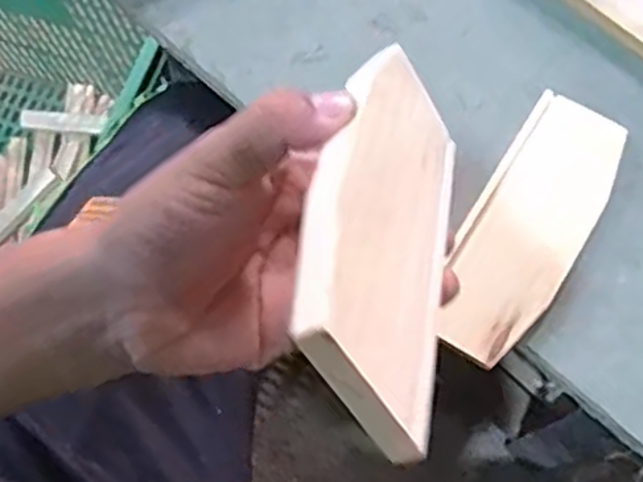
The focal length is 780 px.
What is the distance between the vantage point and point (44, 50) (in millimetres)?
1004

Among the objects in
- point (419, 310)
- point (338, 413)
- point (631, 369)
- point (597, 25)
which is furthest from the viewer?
point (338, 413)

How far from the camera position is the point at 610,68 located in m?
0.516

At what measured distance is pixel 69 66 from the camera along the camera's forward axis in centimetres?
101.9

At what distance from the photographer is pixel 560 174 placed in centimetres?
49.7

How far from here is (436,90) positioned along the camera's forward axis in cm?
54.2

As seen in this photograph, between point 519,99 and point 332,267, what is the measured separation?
13.40 inches

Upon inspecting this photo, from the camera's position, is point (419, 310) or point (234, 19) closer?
point (419, 310)

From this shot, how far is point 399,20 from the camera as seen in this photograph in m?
0.551

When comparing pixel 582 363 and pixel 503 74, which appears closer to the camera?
pixel 582 363

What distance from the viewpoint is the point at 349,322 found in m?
0.225

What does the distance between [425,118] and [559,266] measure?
0.181 m

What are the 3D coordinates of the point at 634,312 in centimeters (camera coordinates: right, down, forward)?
(19.4, 4.4, 48.1)

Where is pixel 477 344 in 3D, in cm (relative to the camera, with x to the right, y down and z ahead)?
(9.2, 6.1, 46.0)

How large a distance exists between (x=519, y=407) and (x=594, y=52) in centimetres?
42.6

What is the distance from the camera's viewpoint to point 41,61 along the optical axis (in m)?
1.032

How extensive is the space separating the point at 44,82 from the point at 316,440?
602 millimetres

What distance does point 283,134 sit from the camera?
0.902 feet

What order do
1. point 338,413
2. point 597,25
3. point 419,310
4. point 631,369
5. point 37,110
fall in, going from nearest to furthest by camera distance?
point 419,310, point 631,369, point 597,25, point 338,413, point 37,110

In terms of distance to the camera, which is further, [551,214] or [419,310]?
[551,214]

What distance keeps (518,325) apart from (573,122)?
0.461ft

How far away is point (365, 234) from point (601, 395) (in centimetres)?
28.6

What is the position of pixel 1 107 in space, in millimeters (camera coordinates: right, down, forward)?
(-442, -184, 1082)
